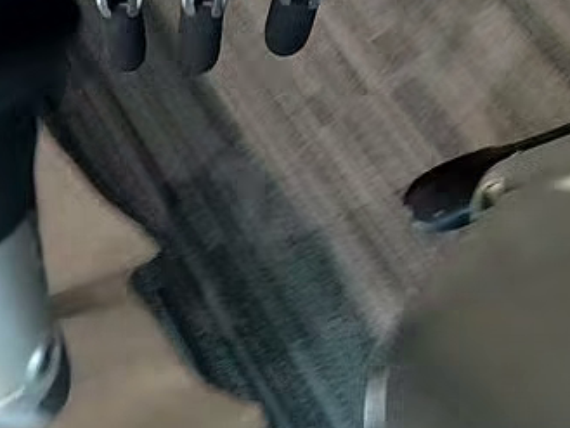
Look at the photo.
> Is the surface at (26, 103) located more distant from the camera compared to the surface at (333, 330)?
no
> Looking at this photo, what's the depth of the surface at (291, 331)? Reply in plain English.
The camera is 70.6 cm from the surface at (291, 331).
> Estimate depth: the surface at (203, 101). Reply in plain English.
It's roughly 71.0 cm from the lens.
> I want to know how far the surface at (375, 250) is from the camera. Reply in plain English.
Estimated at 65.1 cm.
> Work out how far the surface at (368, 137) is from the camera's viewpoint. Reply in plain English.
63.9 cm or so.
